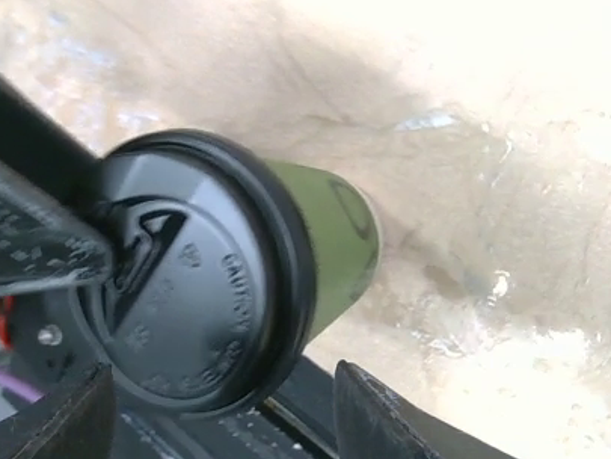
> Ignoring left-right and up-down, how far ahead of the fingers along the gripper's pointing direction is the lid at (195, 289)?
The lid at (195, 289): 2.6 cm.
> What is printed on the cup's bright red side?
The cup's side is green, not red.
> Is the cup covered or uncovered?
Covered
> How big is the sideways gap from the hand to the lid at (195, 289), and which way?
Estimate: 0.8 cm left.
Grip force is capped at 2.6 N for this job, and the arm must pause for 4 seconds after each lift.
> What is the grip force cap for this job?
The grip force is capped at 2.6 N.
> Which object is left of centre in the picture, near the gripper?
A takeaway coffee cup
